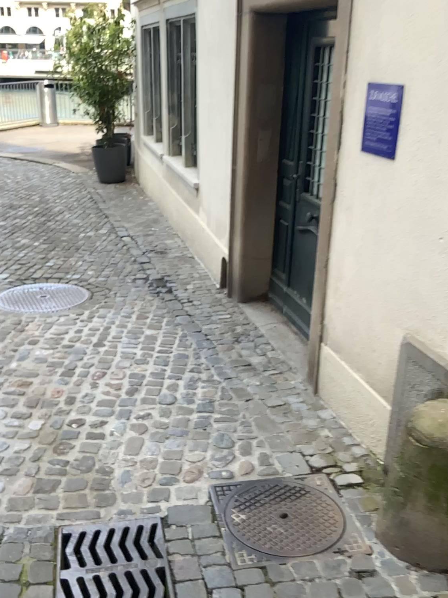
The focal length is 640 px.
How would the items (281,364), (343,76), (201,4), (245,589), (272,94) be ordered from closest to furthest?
(245,589) → (343,76) → (281,364) → (272,94) → (201,4)

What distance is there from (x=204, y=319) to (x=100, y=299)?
0.90 metres

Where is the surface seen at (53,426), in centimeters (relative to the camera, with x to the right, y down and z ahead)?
(-83, 62, 307)

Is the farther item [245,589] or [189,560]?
[189,560]

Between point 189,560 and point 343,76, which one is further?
point 343,76

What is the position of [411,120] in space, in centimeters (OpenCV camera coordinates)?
(69, -66, 239)

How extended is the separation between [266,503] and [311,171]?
2.20 meters

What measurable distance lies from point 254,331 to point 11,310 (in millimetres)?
1757

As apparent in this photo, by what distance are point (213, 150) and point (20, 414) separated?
2.68 meters

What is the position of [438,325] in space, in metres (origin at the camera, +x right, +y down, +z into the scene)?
(0.77, 0.10, 2.30)

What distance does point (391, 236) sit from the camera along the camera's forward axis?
258cm

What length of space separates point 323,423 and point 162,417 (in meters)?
0.81

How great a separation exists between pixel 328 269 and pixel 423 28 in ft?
3.86

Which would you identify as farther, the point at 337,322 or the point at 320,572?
the point at 337,322

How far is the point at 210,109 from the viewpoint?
496 centimetres

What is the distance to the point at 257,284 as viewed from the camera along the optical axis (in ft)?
15.7

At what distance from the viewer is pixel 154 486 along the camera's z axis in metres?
2.67

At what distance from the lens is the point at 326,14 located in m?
3.71

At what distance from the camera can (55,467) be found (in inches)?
108

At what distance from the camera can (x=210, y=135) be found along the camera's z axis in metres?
5.01

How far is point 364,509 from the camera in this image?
2505mm

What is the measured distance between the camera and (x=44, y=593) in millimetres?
2056

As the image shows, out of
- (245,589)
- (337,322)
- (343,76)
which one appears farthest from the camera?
(337,322)
